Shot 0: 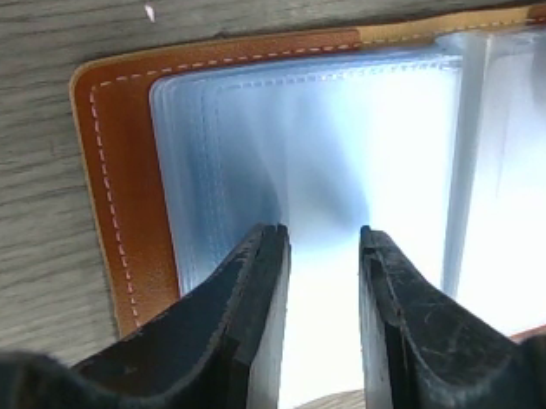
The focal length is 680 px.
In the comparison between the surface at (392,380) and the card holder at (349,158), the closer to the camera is the surface at (392,380).
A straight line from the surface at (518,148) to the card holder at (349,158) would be 4.6 cm long.
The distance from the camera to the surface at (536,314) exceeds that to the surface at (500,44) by 5.1 cm.
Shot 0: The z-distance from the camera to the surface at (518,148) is 16.3 cm.
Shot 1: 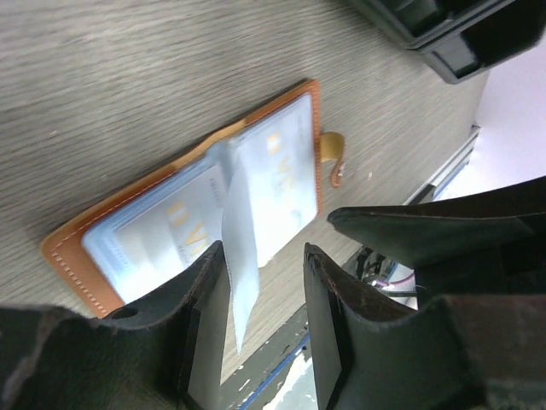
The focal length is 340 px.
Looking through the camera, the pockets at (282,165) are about 19.4 cm away.
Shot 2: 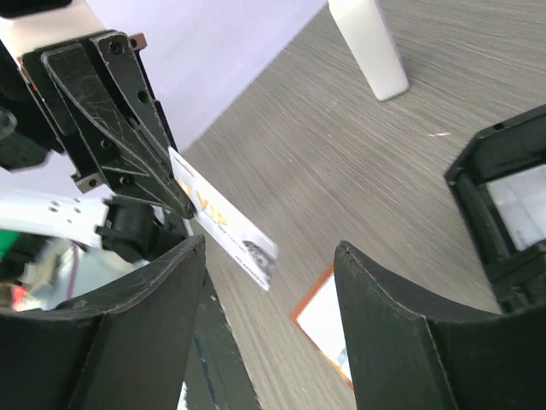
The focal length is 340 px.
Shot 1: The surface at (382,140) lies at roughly 30.6 cm from the camera.
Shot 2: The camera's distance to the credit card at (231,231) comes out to 18.1 cm.
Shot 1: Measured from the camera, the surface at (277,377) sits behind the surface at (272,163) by 15.0 cm.
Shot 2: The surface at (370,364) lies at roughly 9.2 cm from the camera.
